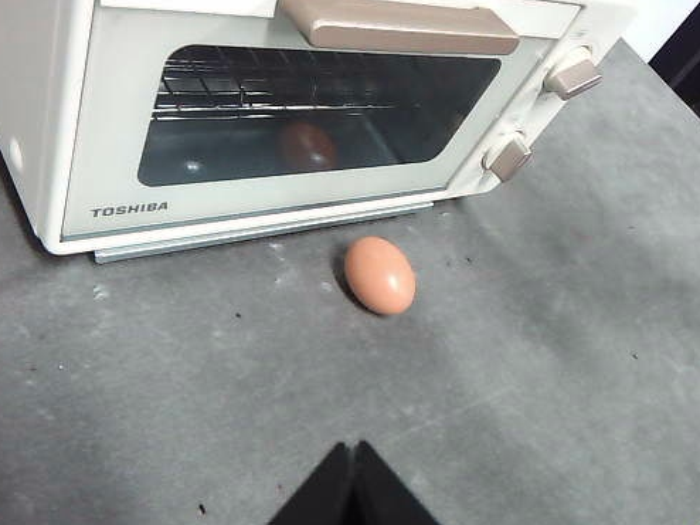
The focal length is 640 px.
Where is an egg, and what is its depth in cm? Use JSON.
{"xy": [376, 267], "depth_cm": 43.7}
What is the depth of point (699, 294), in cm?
66.5
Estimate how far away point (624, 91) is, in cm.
90.3
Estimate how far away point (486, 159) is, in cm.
50.0
